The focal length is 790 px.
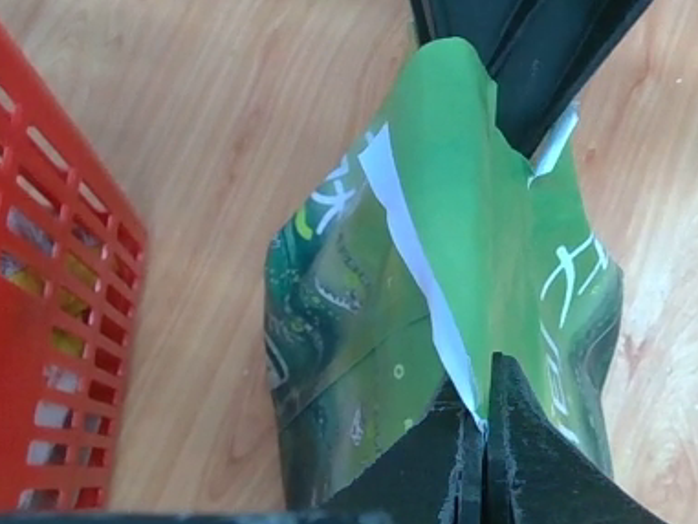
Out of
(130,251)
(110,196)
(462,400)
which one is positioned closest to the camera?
(462,400)

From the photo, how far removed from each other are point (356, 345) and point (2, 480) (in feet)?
0.465

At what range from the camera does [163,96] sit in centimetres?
46.9

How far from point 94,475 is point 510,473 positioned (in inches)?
13.12

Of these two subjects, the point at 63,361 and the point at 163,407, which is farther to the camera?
the point at 163,407

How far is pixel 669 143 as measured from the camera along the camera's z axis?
42.4 cm

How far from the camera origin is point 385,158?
149 millimetres

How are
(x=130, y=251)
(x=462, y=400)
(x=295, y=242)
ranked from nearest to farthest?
(x=462, y=400) → (x=295, y=242) → (x=130, y=251)

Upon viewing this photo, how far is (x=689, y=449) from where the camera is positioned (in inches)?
15.14

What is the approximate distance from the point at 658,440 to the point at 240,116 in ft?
0.943

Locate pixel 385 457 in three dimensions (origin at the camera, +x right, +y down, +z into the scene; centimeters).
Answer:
(0.5, 2.3, 9.5)

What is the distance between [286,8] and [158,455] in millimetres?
257

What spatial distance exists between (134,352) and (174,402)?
3.4cm

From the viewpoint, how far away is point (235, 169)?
0.453 metres

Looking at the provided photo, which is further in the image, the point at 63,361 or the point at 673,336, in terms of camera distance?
the point at 673,336

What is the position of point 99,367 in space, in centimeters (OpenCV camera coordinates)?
(-10.9, 4.8, 37.9)

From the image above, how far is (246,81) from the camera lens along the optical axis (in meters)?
0.465

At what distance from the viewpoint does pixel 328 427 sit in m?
0.259

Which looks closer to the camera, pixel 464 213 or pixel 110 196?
pixel 464 213

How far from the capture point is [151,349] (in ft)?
1.427

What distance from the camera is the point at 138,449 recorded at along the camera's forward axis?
0.424m

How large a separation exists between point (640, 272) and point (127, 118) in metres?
0.295

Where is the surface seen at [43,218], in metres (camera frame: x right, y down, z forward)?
(-0.108, -0.015, 0.309)
